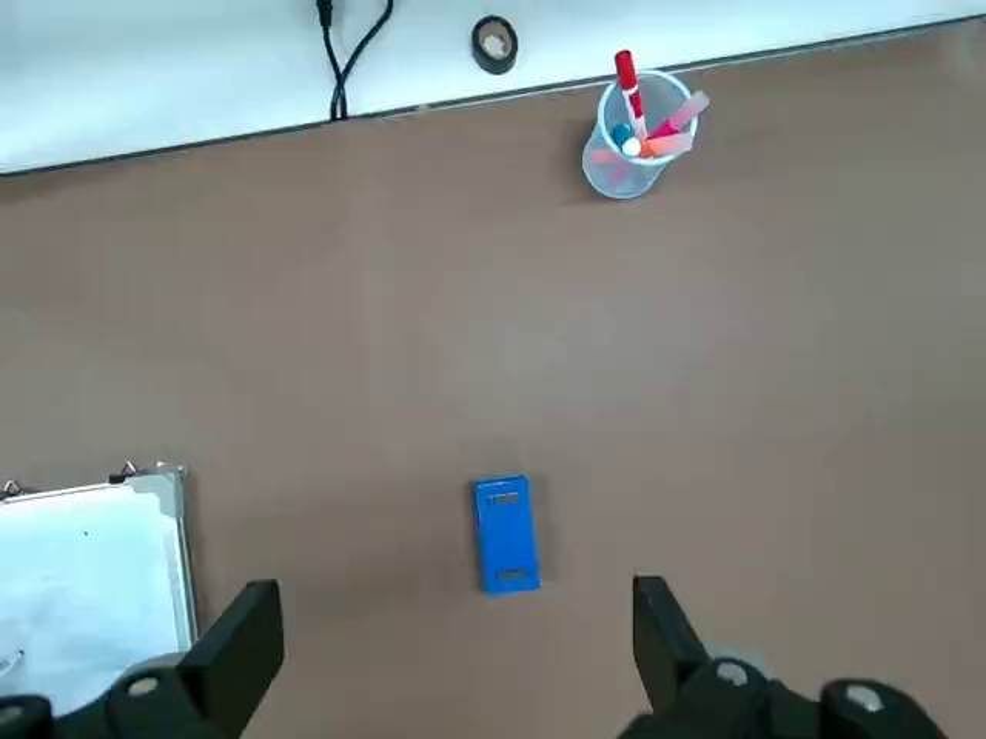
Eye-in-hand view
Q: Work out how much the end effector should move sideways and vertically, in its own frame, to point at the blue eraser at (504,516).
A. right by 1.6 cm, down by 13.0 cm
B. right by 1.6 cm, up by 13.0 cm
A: A
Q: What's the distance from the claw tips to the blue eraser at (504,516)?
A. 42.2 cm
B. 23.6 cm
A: A
